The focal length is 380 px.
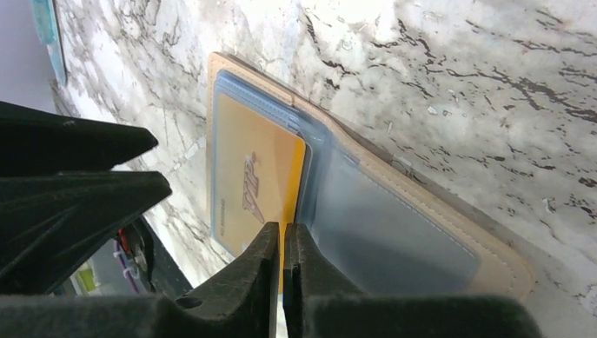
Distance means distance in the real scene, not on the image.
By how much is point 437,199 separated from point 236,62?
0.113m

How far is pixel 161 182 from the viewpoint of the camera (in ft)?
0.543

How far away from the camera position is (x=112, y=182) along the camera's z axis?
0.501 ft

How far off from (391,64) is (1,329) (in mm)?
108

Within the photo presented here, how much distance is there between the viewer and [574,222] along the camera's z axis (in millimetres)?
86

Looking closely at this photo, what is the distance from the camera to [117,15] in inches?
11.29

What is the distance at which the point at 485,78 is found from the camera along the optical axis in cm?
9.4

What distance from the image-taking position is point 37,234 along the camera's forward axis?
147 millimetres

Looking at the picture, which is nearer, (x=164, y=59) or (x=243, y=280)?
(x=243, y=280)

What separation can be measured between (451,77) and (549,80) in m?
0.023

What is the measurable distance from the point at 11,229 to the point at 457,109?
16.2 cm

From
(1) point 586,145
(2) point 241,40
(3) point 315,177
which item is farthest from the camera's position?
(2) point 241,40

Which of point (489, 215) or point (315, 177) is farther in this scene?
point (315, 177)

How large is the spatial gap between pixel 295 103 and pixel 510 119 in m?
0.080

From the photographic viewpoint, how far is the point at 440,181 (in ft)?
0.363

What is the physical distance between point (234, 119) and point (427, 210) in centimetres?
10.0

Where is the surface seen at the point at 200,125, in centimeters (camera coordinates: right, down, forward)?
(-5.8, -2.6, 22.5)

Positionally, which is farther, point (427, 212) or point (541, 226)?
point (427, 212)

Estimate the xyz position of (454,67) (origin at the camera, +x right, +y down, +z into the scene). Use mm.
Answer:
(41, -27, 99)

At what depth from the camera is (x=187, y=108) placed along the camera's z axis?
0.234 meters

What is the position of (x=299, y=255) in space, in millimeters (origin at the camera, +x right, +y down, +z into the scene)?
(0, 24, 104)

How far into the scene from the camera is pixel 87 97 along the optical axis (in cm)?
44.2

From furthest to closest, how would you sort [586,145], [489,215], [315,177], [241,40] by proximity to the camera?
[241,40] → [315,177] → [489,215] → [586,145]
